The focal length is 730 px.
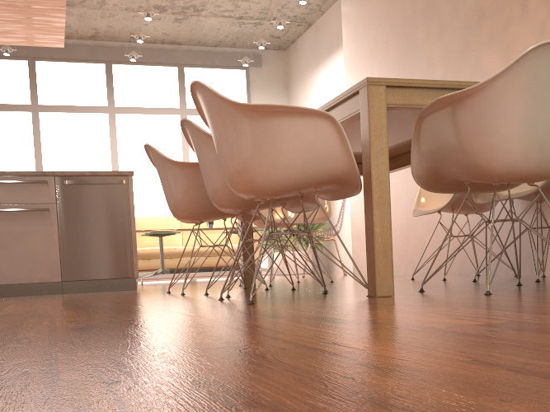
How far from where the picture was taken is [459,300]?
2268 millimetres

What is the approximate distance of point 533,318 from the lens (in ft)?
4.94

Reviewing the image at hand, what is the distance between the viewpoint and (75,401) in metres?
0.79

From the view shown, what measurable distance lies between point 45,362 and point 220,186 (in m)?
2.37

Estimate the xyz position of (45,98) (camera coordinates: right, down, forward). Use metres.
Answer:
(-3.14, -1.45, 10.48)

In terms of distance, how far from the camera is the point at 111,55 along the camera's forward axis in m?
10.8

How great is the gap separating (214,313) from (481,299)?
0.84 m

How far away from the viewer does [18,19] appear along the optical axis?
7455 mm

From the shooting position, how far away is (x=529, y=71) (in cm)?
257

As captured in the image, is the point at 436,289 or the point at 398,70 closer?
the point at 436,289

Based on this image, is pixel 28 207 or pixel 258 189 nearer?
pixel 258 189

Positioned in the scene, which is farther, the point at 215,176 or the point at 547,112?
the point at 215,176

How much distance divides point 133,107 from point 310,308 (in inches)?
354

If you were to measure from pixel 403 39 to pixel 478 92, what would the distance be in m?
3.76

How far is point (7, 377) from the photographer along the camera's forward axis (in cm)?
101

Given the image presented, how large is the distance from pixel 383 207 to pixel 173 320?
41.7 inches

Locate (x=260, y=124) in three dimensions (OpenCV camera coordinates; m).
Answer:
(-0.05, -0.29, 2.75)

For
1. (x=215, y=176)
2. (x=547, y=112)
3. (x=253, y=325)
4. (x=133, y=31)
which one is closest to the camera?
(x=253, y=325)

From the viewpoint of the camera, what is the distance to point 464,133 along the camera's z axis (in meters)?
2.69

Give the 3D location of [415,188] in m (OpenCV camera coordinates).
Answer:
(1.16, -0.14, 6.04)

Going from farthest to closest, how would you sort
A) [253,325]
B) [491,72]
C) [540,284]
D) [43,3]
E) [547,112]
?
[43,3], [491,72], [540,284], [547,112], [253,325]

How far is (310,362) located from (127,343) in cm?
54

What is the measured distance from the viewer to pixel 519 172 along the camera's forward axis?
8.72 ft
